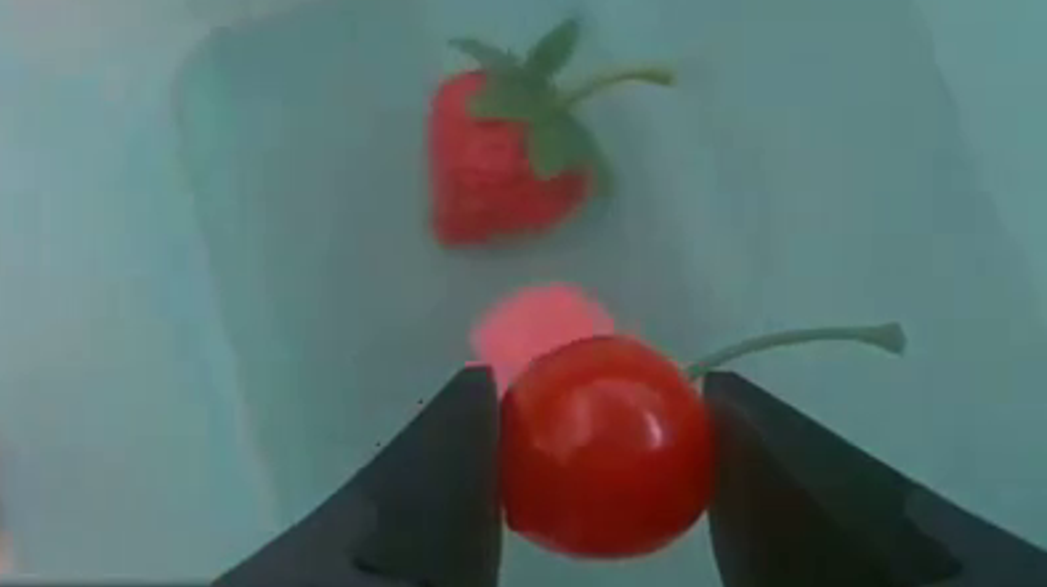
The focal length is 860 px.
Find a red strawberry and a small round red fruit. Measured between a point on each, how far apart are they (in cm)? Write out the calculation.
Red strawberry: pixel (516, 155), depth ≈ 15.0 cm
Small round red fruit: pixel (604, 418), depth ≈ 9.3 cm
Difference across the image ≈ 3.8 cm
Depth difference = 15.0 − 9.3 = 5.7 cm
Total distance = √(difference across the image² + depth difference²) = √(3.8² + 5.7²) = 6.9 cm
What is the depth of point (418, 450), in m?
0.082
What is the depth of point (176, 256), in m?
0.184
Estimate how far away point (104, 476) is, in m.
0.182
